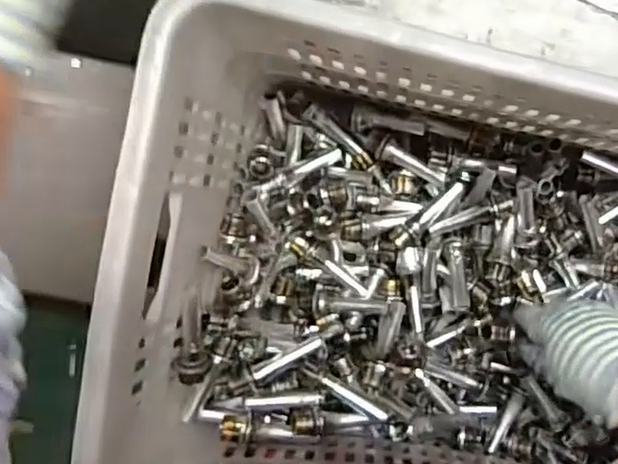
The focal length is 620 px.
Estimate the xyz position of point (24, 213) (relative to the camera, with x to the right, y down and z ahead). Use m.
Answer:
(-0.288, -0.016, 0.733)

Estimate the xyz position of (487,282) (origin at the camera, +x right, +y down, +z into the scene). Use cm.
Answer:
(17.4, 5.0, 57.6)

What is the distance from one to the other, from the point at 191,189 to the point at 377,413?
0.813 feet

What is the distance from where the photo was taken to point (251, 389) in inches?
21.26

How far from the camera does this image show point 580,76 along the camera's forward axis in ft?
1.204

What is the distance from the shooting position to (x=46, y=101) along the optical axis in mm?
714

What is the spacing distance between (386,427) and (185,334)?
0.196 meters

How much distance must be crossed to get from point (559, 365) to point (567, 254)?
177mm

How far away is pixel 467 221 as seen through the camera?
1.868ft

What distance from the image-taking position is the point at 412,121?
577mm

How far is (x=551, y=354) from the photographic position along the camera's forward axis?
440mm

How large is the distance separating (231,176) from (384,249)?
15.2 cm

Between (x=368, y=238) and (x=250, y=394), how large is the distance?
175 millimetres

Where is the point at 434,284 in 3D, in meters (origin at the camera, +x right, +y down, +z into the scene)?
(0.124, 0.052, 0.589)

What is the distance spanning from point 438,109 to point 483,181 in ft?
0.256

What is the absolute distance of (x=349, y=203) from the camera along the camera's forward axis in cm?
60.4

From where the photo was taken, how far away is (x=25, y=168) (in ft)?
2.378

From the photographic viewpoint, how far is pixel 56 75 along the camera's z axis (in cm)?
70.9
